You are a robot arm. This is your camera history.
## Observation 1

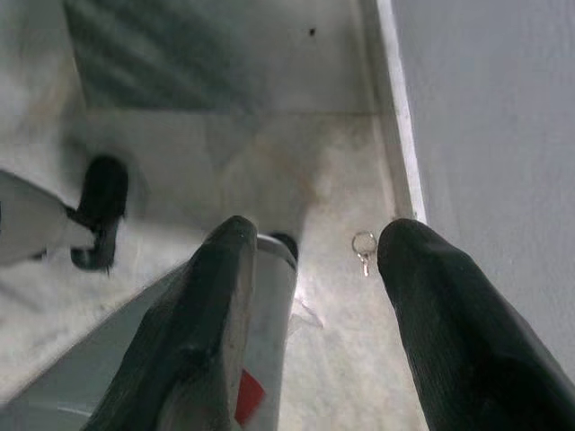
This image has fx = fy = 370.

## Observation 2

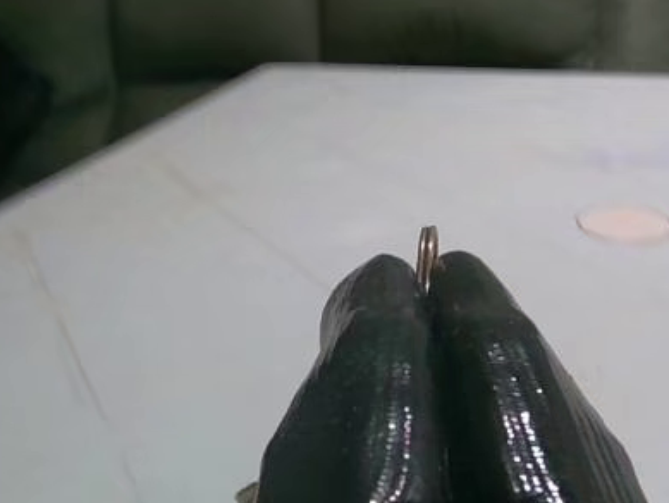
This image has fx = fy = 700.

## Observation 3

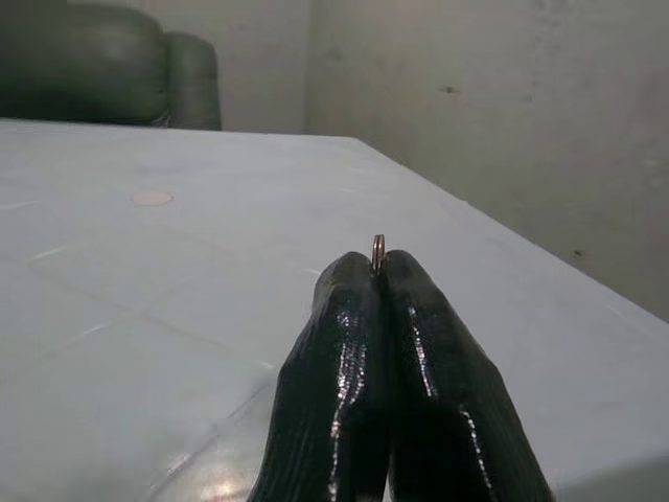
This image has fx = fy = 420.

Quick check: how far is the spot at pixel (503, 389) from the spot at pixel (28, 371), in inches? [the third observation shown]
9.7

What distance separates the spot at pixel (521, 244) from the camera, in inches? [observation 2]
14.1

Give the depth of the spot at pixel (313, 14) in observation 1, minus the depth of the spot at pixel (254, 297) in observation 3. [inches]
11.2

